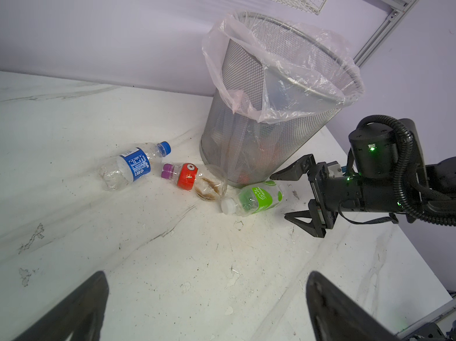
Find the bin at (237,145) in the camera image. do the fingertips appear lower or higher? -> lower
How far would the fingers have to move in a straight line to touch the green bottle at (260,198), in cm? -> 35.2 centimetres
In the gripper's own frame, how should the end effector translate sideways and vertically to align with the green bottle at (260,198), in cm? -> 11.6 centimetres right and 15.2 centimetres down
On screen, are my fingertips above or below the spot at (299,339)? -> above
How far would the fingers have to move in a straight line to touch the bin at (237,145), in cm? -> 33.1 centimetres
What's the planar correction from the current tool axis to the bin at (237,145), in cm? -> 6.2 centimetres right and 4.8 centimetres down
